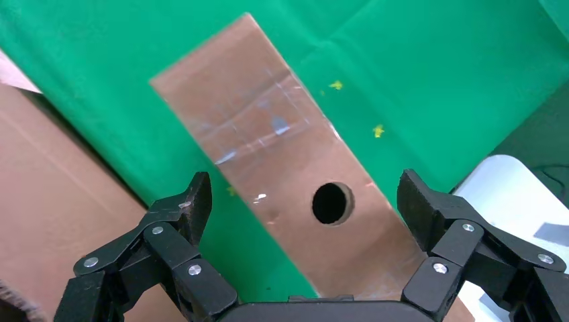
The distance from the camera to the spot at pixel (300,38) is 0.36m.
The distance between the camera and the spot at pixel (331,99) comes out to 0.36m.
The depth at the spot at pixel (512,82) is 0.40m.
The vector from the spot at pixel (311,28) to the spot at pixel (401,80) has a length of 0.13m.
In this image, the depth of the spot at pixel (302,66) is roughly 0.36m.
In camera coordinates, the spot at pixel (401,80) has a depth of 0.37m.
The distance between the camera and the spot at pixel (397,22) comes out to 0.37m.
